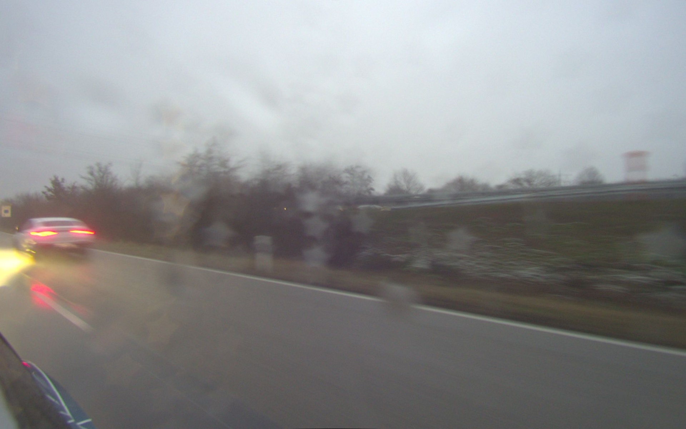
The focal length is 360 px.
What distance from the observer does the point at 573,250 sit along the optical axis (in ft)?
42.9

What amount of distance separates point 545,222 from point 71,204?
4388 cm

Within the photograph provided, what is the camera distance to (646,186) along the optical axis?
14.2 m

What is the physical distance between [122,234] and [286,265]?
23.6m

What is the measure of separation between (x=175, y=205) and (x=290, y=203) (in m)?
11.5

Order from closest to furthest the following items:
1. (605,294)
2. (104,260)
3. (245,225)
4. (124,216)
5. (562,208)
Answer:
(605,294) < (104,260) < (562,208) < (245,225) < (124,216)

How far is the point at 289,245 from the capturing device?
15212mm

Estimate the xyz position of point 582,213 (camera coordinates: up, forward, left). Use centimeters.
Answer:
(0, 1428, -982)

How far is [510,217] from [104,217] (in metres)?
32.3

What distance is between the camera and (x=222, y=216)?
59.1 feet

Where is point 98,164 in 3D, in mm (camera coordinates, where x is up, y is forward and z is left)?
(5767, 43497, 29257)

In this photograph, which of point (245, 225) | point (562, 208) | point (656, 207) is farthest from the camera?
point (245, 225)

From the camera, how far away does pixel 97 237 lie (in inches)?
471

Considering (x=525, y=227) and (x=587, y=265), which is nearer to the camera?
(x=587, y=265)

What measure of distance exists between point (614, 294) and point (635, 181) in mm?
8916

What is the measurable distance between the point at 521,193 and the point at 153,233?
2275 centimetres

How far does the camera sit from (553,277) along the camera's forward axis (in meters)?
12.4

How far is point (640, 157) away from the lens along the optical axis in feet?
48.4

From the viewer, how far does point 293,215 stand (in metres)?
15.9

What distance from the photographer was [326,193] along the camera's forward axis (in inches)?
735

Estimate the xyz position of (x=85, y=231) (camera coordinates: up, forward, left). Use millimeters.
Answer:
(-566, 11749, 8299)

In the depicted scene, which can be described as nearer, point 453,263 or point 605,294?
point 605,294

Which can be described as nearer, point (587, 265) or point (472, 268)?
point (587, 265)
